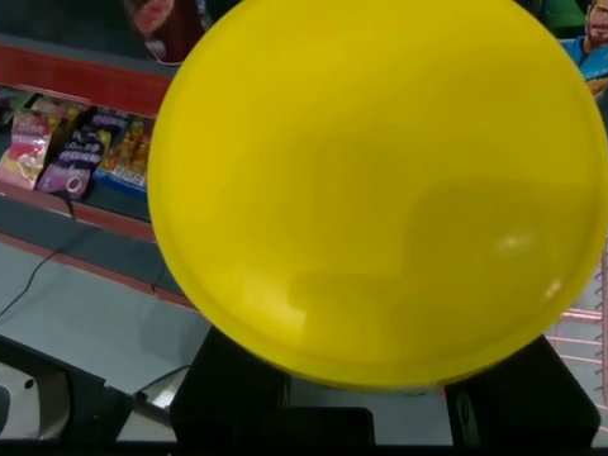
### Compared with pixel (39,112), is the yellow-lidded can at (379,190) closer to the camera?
yes

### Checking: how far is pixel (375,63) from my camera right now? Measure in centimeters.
7.6 cm

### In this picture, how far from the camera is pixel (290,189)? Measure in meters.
0.073 m

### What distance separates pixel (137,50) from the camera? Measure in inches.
15.1 in

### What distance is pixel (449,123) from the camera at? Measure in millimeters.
71 mm

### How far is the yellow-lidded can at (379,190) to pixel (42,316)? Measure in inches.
59.6 in

